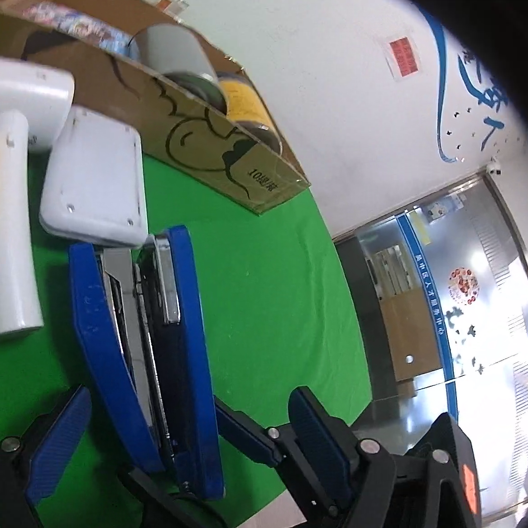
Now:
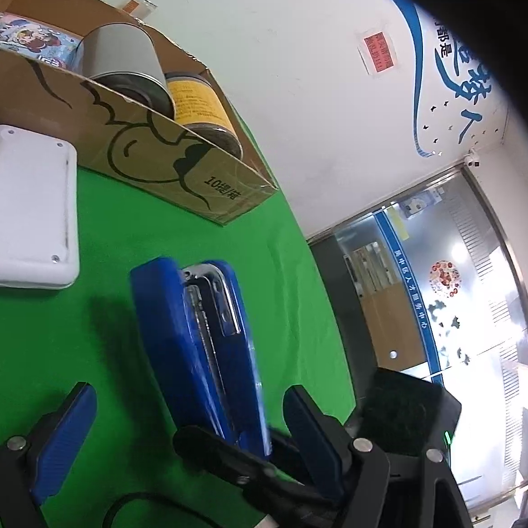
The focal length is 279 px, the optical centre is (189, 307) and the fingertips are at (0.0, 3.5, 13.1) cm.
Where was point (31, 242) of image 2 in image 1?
[109, 205]
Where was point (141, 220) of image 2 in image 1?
[192, 203]
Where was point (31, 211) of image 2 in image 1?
[108, 180]
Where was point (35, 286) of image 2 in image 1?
[111, 243]
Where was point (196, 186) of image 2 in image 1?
[239, 177]
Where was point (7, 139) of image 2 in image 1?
[82, 118]
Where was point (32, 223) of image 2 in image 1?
[110, 190]
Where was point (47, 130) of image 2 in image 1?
[114, 115]
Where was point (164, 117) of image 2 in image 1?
[218, 113]
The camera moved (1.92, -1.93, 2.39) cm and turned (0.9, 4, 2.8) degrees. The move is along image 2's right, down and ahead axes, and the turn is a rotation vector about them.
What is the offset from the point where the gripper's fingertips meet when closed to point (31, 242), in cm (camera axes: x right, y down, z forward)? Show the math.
Match in image 1: (109, 205)
Lens distortion: too large to triangulate
Depth: about 11.3 cm
Right of the camera: about -7.4 cm
Down from the camera: about -3.1 cm
From the fingertips = (right, down, depth) - fingertips = (-7.4, -3.1, 11.3) - (0.0, 3.5, 13.1) = (-7.4, -6.6, -1.8) cm
Between the fingers? no
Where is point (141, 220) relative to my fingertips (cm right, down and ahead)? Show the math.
Match in image 1: (192, 203)
Lens distortion: small
With the camera's turn undone = (192, 203) rotated by (-0.9, -4, -2.8) degrees = (168, 208)
Shift in x = 168 - 141 = 27 px
Pixels from centre = 168 - 189 = -21 px
Depth = (focal length * move right - pixels from centre * move ahead) / shift = (279 * 1.92 - (-21) * 2.39) / 27 = (535.68 - (-50.19)) / 27 = 585.87 / 27 = 21.7 cm
Right of the camera: about -3.8 cm
Down from the camera: about -7.1 cm
From the fingertips = (right, down, depth) - fingertips = (-3.8, -7.1, 21.7) - (0.0, 3.5, 13.1) = (-3.8, -10.6, 8.6) cm
Between the fingers? no
